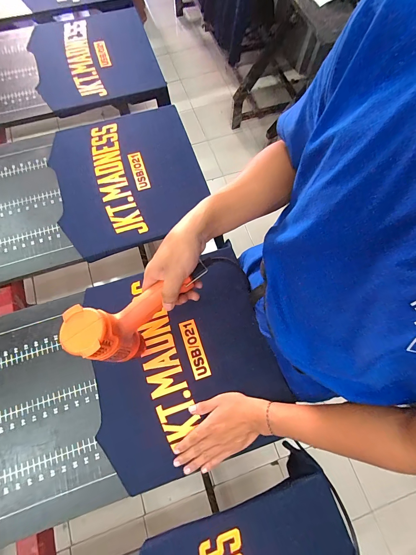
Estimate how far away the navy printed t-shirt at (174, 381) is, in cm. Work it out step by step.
Opposite edges: (105, 284), (179, 478)
Physical size ≈ 42.6 cm
Size in the image = √((179 - 105)² + (478 - 284)²) = 208 px
Focal length ≈ 280 px
Depth = focal length · physical size / size in the image = 280 · 42.6 / 208 = 57.3 cm
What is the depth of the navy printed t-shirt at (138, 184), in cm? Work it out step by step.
Opposite edges: (58, 222), (202, 172)
Physical size ≈ 39.5 cm
Size in the image = √((202 - 58)² + (222 - 172)²) = 152 px
Depth = focal length · physical size / size in the image = 280 · 39.5 / 152 = 72.8 cm
